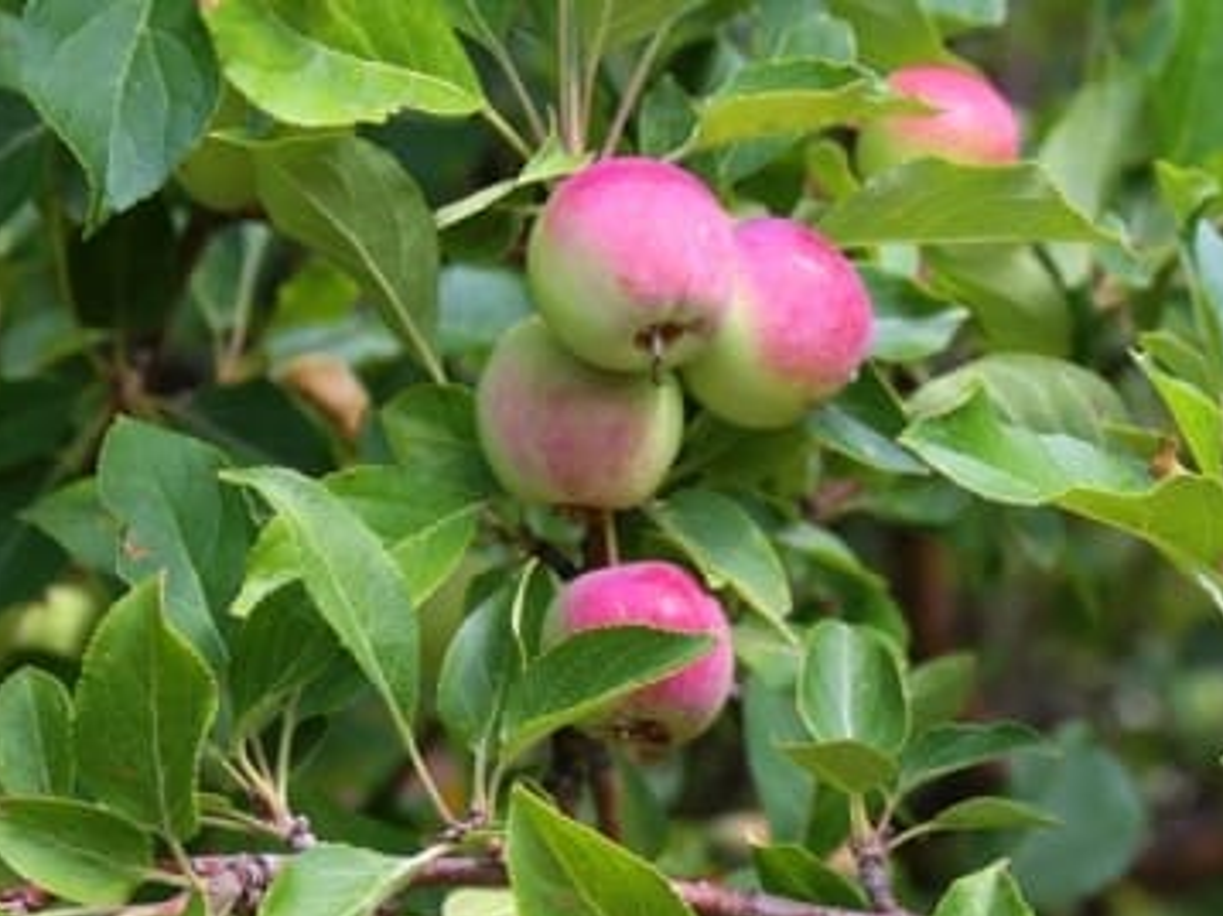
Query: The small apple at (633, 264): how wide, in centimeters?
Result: 3.9
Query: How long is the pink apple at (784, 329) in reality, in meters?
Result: 0.040
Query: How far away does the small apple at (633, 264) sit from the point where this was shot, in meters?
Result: 0.764
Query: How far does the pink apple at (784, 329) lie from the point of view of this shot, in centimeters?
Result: 79.9
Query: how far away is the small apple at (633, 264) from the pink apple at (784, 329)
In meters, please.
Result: 0.045
